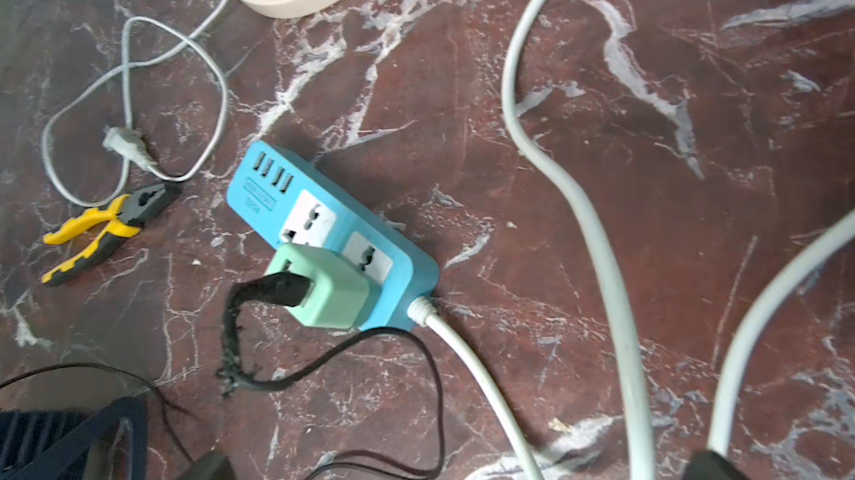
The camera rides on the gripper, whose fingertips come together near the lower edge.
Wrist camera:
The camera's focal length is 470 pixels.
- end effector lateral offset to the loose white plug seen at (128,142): Left 30 centimeters
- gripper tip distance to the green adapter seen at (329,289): 14 centimeters
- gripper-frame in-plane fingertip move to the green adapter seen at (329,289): Left 6 centimeters, down 4 centimeters
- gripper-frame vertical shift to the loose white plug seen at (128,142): Down 5 centimeters
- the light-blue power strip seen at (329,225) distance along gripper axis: 19 centimeters
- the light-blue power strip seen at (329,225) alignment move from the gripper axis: Left 8 centimeters, down 5 centimeters
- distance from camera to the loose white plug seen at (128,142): 42 centimeters
